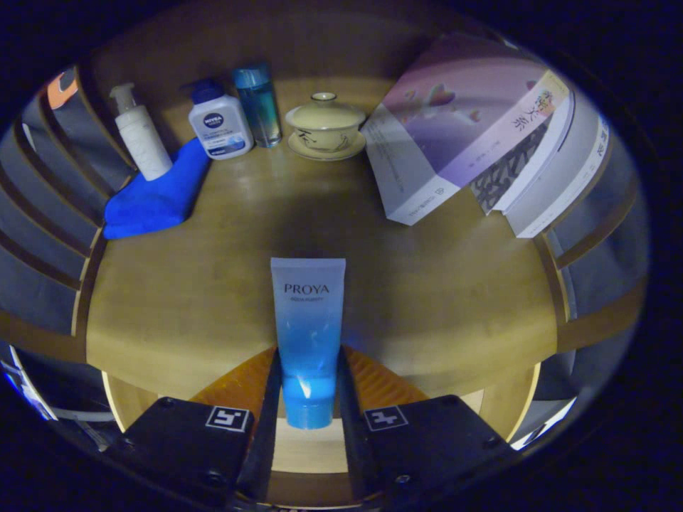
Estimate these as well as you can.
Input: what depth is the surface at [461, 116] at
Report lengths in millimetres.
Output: Approximately 112 millimetres
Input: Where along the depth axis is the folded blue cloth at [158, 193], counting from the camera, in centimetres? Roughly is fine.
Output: Approximately 18 centimetres
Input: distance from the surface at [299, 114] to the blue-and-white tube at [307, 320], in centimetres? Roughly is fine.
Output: Approximately 21 centimetres
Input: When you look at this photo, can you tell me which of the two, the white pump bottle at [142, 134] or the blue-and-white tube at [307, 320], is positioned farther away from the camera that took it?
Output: The white pump bottle
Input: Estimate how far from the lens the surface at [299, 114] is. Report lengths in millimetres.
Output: Approximately 184 millimetres
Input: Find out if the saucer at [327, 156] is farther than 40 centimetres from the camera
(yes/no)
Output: No
